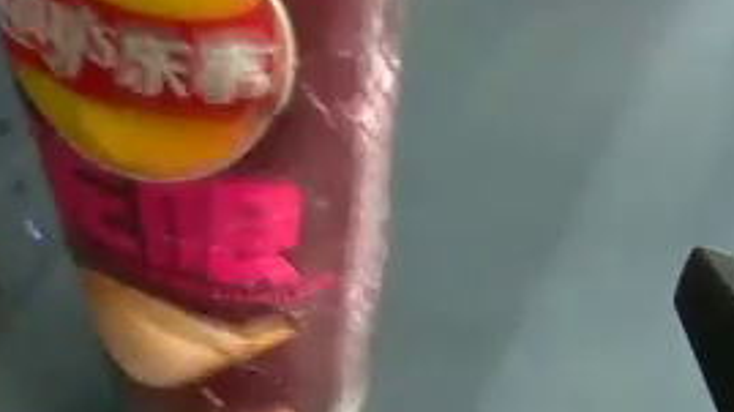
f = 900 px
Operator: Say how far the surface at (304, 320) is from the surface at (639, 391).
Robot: 13.5 centimetres
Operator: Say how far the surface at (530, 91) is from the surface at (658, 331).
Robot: 11.9 centimetres
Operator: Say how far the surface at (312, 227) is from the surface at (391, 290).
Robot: 14.1 centimetres
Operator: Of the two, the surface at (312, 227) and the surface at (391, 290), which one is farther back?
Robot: the surface at (391, 290)
